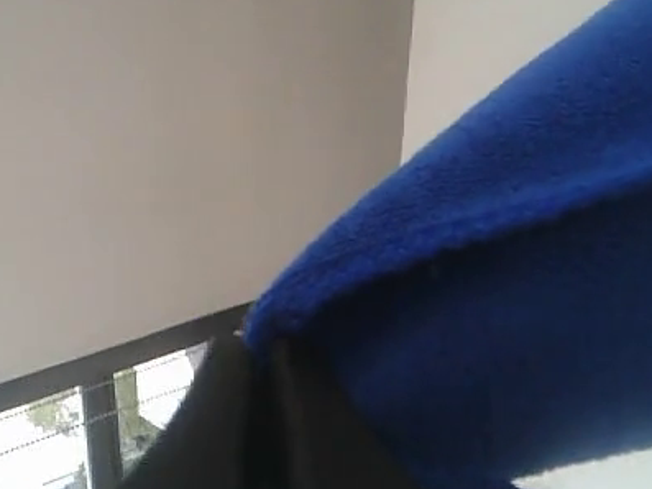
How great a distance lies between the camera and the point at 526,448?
0.134 metres

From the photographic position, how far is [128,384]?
1.125 meters

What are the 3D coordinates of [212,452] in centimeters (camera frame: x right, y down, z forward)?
(-1.2, 2.1, 8.5)

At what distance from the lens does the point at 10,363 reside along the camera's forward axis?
0.967 meters

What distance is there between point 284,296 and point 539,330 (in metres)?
0.048

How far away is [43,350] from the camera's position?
984mm

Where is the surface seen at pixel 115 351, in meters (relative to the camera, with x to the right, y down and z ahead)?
(-0.274, 0.141, 1.050)

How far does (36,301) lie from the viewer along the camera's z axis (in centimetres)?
94.1

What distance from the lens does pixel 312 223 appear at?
45.06 inches

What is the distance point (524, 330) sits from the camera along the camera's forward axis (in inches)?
5.31

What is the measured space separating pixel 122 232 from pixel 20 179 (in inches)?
5.95

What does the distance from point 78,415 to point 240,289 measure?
0.922ft

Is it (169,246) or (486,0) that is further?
(169,246)

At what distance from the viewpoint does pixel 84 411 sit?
110.6 centimetres

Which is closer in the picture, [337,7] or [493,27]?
[493,27]

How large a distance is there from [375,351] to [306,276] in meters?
0.025

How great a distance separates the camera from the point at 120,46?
84.4cm

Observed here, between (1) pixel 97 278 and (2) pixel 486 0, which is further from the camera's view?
(1) pixel 97 278

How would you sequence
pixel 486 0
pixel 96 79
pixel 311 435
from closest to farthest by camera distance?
pixel 311 435 < pixel 486 0 < pixel 96 79

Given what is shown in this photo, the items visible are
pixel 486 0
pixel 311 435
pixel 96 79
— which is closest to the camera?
pixel 311 435

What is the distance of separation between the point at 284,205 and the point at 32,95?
0.391 meters

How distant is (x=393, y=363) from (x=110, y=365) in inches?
38.65

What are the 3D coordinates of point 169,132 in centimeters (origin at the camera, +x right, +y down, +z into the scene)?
(-18.3, -13.2, 93.1)
